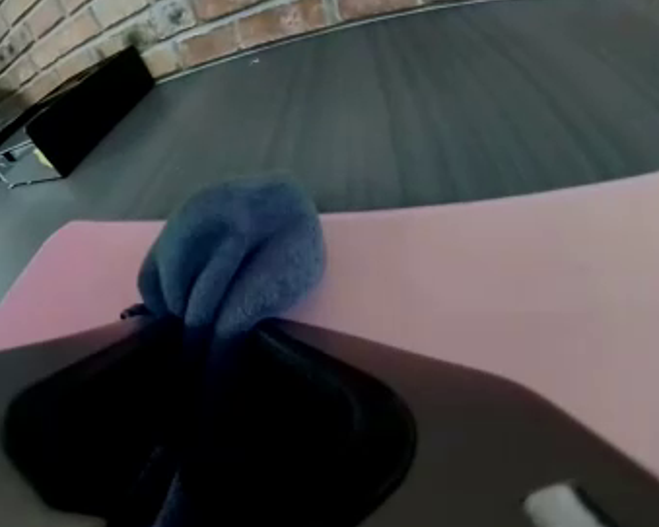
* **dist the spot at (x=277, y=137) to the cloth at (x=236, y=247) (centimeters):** 13
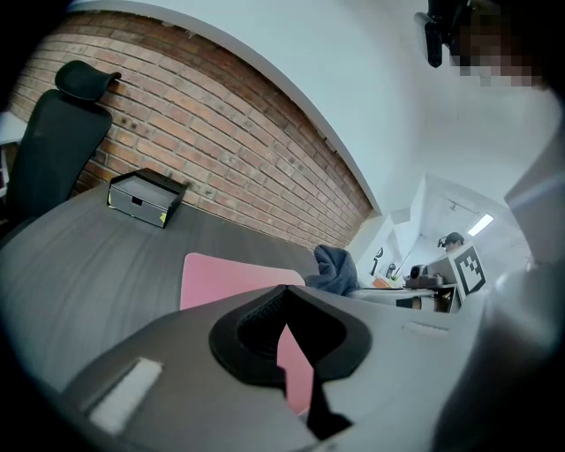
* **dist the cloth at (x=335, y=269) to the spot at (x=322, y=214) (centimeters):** 88
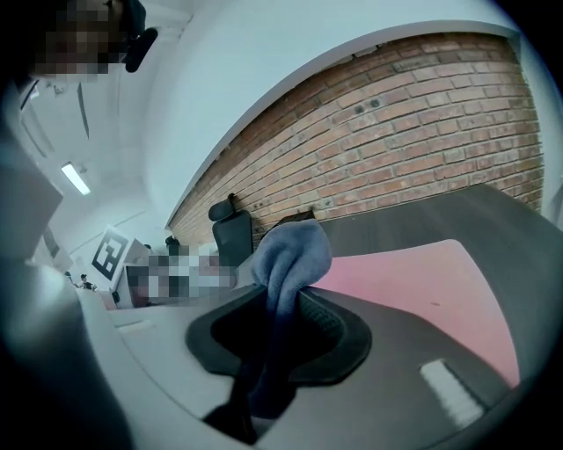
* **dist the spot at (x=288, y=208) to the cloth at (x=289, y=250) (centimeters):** 72
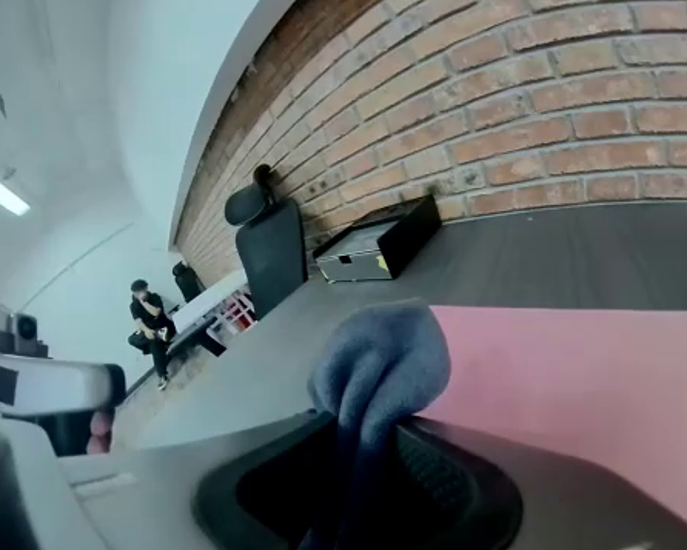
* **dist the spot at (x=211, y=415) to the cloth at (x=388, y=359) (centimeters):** 35
